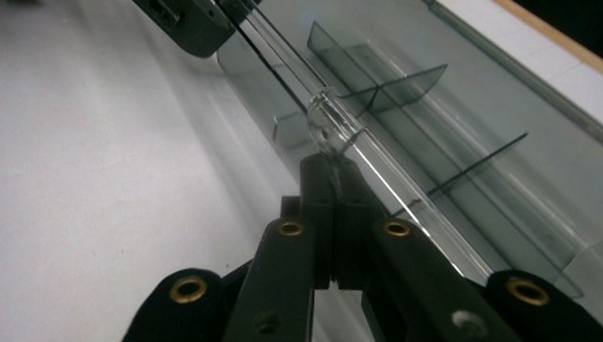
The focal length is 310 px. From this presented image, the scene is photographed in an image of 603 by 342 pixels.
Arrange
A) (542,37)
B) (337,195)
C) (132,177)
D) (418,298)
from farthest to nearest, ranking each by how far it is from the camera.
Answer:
1. (542,37)
2. (132,177)
3. (337,195)
4. (418,298)

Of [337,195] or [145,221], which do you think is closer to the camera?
[337,195]

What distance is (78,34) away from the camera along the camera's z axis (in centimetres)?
17.4

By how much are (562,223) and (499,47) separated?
182 millimetres

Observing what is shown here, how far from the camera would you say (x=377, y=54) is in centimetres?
21.8

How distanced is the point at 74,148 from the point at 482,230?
7.56 inches

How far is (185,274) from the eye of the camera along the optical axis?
0.201ft

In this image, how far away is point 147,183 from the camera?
13.1 cm

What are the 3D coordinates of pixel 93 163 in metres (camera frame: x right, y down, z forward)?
(-0.089, -0.004, 0.131)

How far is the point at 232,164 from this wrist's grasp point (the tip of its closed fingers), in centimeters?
5.4

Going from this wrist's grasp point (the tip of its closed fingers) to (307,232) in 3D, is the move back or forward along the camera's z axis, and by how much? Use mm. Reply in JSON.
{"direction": "back", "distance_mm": 42}

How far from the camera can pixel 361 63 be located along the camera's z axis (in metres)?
0.21

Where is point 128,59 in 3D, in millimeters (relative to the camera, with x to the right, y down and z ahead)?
(-96, -63, 171)

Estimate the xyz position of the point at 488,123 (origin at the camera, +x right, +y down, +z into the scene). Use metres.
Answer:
(0.108, -0.028, 0.176)

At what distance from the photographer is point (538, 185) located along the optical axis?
0.539ft

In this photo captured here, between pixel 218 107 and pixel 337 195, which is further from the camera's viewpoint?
pixel 218 107

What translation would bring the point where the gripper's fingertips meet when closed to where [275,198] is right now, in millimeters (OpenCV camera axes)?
(-20, 4, 27)

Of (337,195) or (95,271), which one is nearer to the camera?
(337,195)

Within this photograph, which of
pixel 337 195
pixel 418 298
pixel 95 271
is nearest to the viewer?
pixel 418 298

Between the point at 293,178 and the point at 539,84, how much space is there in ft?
0.43

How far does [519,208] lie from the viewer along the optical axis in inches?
6.40

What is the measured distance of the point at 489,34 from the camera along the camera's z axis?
0.924 feet

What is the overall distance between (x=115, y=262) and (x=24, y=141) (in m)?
0.07

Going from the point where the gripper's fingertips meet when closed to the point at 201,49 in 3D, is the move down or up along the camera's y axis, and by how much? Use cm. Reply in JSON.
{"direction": "up", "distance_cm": 6.1}

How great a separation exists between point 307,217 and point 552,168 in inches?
5.87

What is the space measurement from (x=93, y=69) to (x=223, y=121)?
76mm

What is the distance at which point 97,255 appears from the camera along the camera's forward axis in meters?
0.11
